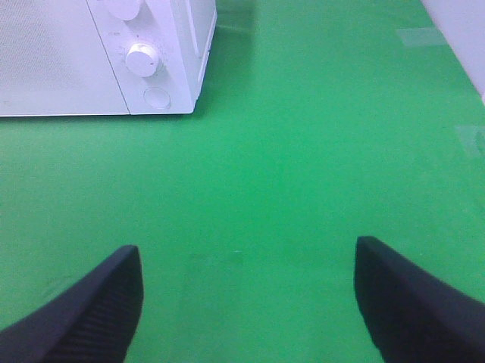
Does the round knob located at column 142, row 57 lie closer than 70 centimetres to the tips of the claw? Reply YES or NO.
YES.
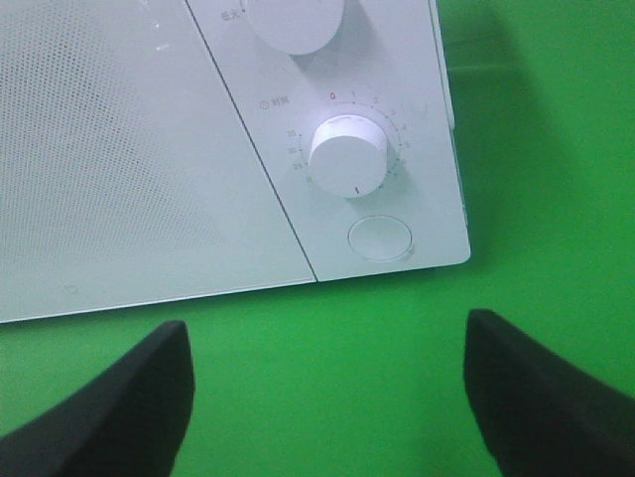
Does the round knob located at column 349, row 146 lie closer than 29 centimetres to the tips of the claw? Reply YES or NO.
YES.
